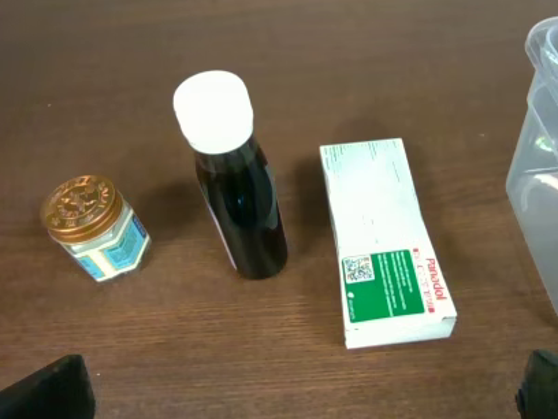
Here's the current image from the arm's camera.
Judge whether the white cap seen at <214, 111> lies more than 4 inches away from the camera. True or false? true
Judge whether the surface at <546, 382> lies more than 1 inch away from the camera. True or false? true
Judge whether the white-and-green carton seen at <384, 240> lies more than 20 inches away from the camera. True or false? false
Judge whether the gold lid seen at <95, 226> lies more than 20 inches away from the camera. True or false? false
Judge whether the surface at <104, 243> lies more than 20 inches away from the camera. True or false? false
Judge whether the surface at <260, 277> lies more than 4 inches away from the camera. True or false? true
